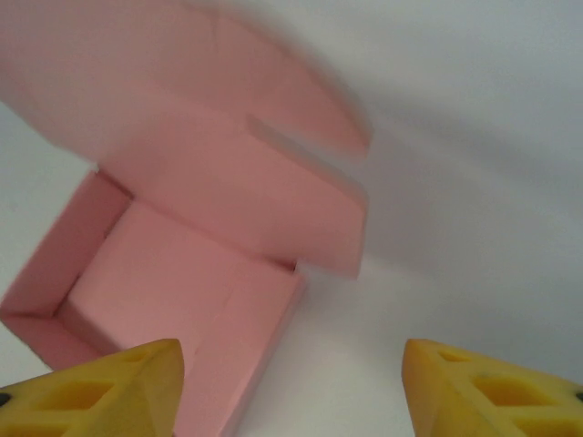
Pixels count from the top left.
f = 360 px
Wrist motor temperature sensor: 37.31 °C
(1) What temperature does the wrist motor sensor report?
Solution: The wrist motor sensor reports 37.31 °C.
(2) how far away is point <16, 226> from the camera in this shot
Measure in cm.
Solution: 27.3 cm
(3) What's the 3D distance point <329, 72> to point <208, 306>? Measure in cm.
Solution: 18.7 cm
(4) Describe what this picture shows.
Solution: An open, empty pink box with its lid flaps raised sits on a pale surface, with two yellow gripper fingers at the bottom edge of the view.
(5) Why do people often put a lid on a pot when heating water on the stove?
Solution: A lid traps heat and steam, so the water boils sooner.
(6) Please compute the straight-line distance between point <460, 378> and the paper box at pixel <173, 273>. Measure in cm.
Solution: 19.8 cm
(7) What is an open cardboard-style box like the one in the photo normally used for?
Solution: It is normally used for storing, packing or carrying items.
